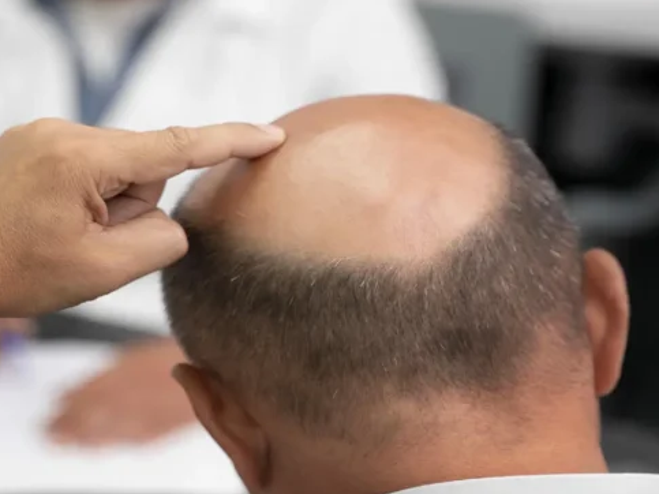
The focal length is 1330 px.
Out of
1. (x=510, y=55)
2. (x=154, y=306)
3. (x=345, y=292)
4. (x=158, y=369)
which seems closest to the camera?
(x=345, y=292)

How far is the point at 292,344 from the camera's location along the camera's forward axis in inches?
24.2

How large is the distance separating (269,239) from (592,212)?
163 cm

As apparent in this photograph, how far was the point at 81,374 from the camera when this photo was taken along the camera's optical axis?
3.94ft

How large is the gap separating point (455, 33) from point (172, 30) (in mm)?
492

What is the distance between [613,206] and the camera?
7.40ft

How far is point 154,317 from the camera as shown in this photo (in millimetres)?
1501

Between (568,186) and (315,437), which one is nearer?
(315,437)

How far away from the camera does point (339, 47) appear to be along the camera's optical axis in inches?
74.4

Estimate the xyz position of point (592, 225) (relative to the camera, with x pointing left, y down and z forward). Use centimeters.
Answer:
(-42, -3, 217)

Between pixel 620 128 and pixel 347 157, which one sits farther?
pixel 620 128

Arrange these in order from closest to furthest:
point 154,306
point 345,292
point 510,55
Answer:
point 345,292
point 154,306
point 510,55

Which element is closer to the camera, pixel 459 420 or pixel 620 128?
pixel 459 420

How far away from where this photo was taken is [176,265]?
26.5 inches

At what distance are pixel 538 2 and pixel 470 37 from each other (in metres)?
0.23

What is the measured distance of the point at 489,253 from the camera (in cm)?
62

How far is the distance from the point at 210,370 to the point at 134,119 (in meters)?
1.17

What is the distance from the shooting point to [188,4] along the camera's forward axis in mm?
1871

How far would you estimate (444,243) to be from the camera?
0.61 meters

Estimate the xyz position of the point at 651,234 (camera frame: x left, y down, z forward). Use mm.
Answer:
(-564, -22, 2408)

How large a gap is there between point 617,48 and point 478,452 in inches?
69.0

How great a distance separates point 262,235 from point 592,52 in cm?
178

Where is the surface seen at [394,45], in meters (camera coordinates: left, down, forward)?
(-0.09, -0.28, 1.90)
